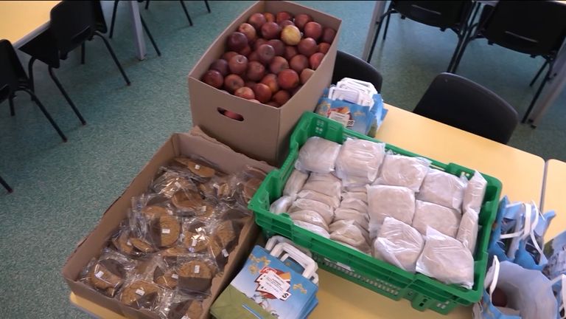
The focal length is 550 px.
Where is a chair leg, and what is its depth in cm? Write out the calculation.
Pixel: (65, 95)
Endpoints: (48, 67), (85, 124)
Size in the image = √((85 - 48)² + (124 - 67)²) = 68 px
Actual size ≈ 33.6 cm
Distance from the camera = focal length × actual size / size in the image = 550 × 33.6 / 68 = 271.8 cm
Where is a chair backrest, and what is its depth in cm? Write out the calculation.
Pixel: (468, 108)
Endpoints: (426, 91), (516, 125)
Size in the image = √((516 - 426)² + (125 - 91)²) = 96 px
Actual size ≈ 34.9 cm
Distance from the camera = focal length × actual size / size in the image = 550 × 34.9 / 96 = 199.9 cm
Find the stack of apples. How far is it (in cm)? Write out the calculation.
Pixel: (271, 57)
Endpoints: (211, 85), (332, 29)
Size in the image = √((332 - 211)² + (85 - 29)²) = 133 px
Actual size ≈ 43.6 cm
Distance from the camera = focal length × actual size / size in the image = 550 × 43.6 / 133 = 180.3 cm
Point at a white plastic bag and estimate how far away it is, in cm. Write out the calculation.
Pixel: (446, 260)
Endpoints: (424, 242), (473, 282)
Size in the image = √((473 - 424)² + (282 - 242)²) = 63 px
Actual size ≈ 15.8 cm
Distance from the camera = focal length × actual size / size in the image = 550 × 15.8 / 63 = 137.9 cm
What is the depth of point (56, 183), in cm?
254.2
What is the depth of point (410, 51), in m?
3.565
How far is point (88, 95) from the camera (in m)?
2.999
